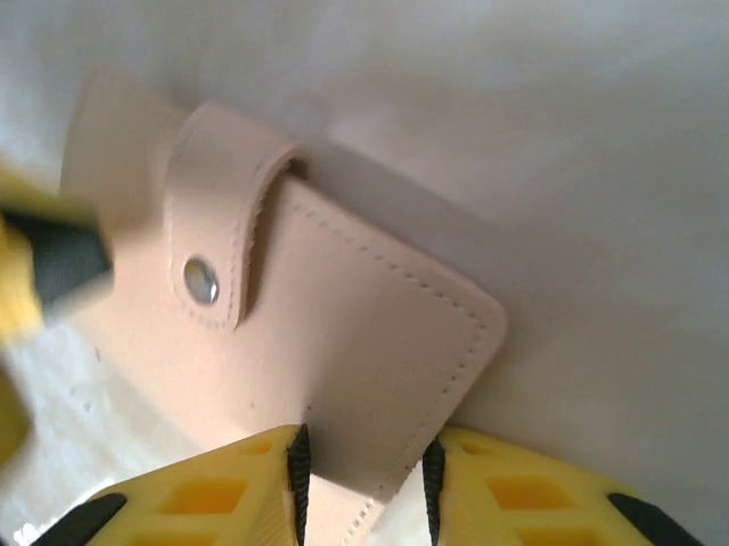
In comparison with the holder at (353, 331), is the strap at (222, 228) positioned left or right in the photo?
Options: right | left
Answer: left
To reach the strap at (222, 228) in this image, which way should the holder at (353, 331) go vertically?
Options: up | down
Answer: up
